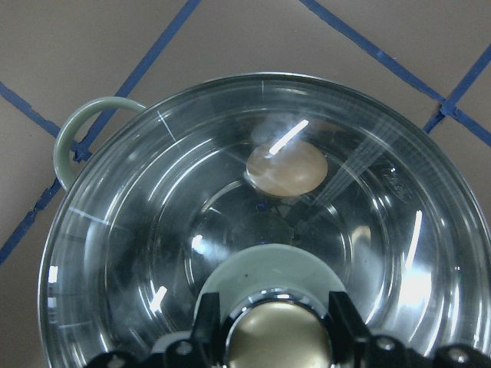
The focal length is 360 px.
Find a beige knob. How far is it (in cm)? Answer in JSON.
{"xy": [276, 337], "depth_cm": 13.3}
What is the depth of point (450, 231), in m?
0.203
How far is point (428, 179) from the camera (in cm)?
20.4
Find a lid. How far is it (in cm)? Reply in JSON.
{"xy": [138, 231], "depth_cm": 23.7}
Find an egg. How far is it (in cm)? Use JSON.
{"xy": [285, 167], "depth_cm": 26.3}
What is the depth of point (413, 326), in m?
0.229
